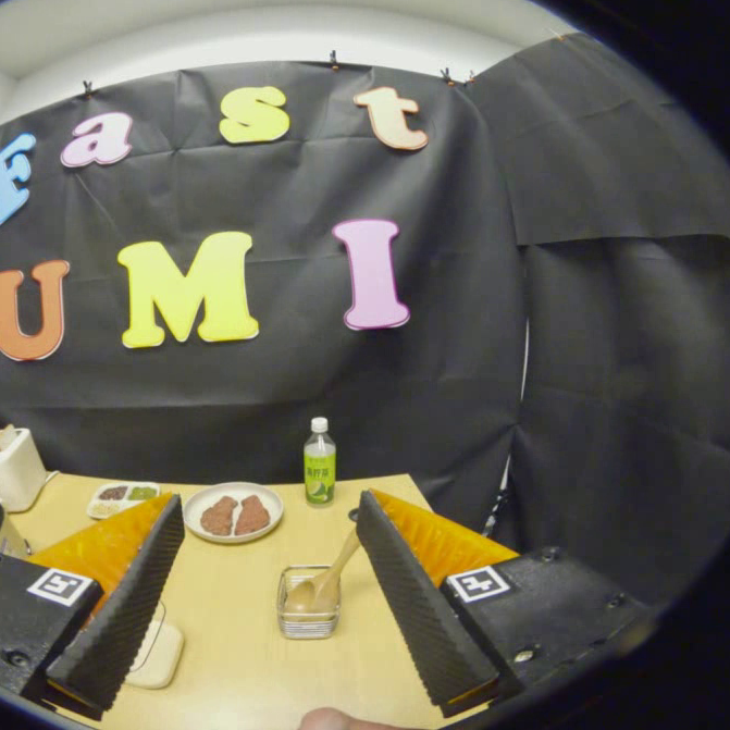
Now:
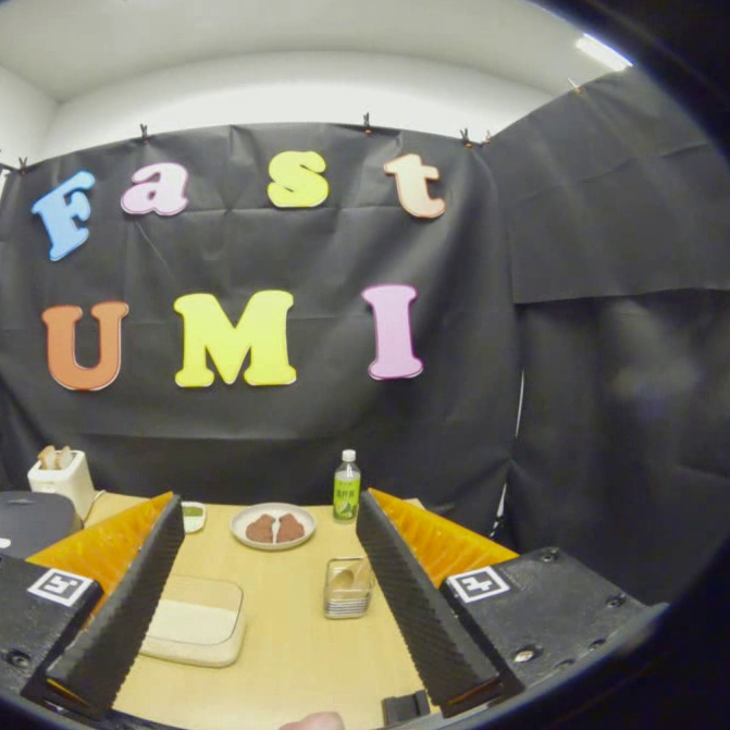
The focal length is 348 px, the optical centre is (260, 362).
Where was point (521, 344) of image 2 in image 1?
[526, 290]
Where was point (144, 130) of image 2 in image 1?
[87, 85]
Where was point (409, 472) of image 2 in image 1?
[397, 440]
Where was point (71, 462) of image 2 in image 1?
[12, 443]
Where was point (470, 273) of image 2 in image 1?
[460, 210]
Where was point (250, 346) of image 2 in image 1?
[204, 296]
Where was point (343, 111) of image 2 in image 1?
[306, 53]
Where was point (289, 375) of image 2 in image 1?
[251, 328]
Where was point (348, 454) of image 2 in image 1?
[319, 423]
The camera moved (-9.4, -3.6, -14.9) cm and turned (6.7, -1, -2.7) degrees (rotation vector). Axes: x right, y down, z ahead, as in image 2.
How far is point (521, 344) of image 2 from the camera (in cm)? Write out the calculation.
Same point in image 1: (526, 290)
Lens distortion: too large to triangulate
Depth by eye: about 93.2 cm
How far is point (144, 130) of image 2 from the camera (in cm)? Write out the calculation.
Same point in image 1: (87, 85)
Lens distortion: too large to triangulate
Depth by eye: about 100.2 cm
